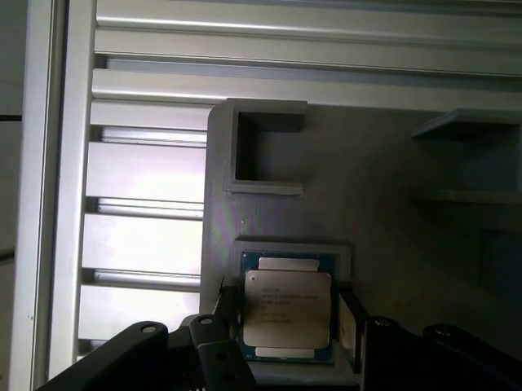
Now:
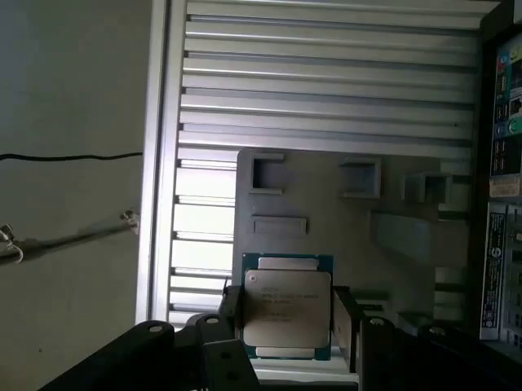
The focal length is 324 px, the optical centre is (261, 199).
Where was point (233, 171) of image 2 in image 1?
[201, 149]
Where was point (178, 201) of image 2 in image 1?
[94, 209]
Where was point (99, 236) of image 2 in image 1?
hidden
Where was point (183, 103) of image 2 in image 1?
[101, 16]
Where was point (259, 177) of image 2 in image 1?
[254, 159]
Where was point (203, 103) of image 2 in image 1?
[143, 13]
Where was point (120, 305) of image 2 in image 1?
hidden
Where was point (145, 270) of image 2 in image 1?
[27, 345]
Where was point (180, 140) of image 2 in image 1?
[97, 88]
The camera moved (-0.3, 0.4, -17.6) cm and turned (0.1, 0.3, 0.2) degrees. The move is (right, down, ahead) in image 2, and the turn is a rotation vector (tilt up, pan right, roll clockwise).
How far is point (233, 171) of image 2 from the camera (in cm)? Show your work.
Match in image 1: (201, 149)
Lens distortion: small
Corrected for the turn = (201, 149) rotated by (-0.1, -0.3, -0.2) degrees = (199, 150)
Shift in x = 199 - 233 = -34 px
Pixels from centre = 199 - 261 = -62 px
Depth = (focal length · move right - pixels from centre · move ahead) / shift = (324 · (-0.3) - (-62) · (-17.6)) / (-34) = (-97.2 - 1091.2) / (-34) = -1188.4 / (-34) = 35.0 cm
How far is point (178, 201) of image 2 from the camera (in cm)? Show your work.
Match in image 1: (94, 209)
Lens distortion: small
Corrected for the turn = (94, 209) rotated by (-0.1, -0.3, -0.2) degrees = (92, 210)
Shift in x = 92 - 178 = -86 px
Pixels from centre = 92 - 261 = -169 px
Depth = (focal length · move right - pixels from centre · move ahead) / shift = (324 · (-0.3) - (-169) · (-17.6)) / (-86) = (-97.2 - 2974.4) / (-86) = -3071.6 / (-86) = 35.7 cm
